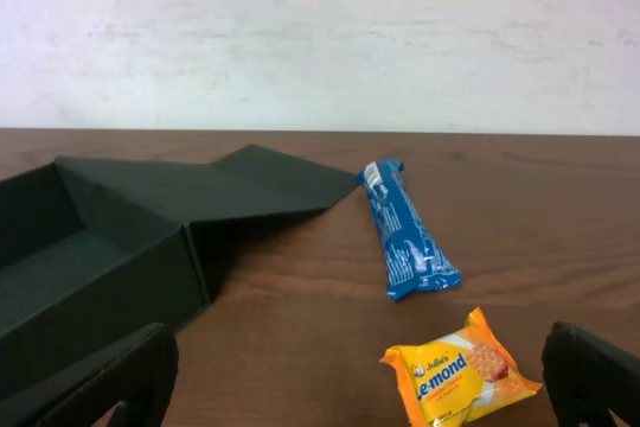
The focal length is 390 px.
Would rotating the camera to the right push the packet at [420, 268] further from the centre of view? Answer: no
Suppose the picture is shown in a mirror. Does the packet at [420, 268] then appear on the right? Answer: no
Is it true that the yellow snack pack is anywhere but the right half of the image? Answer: no
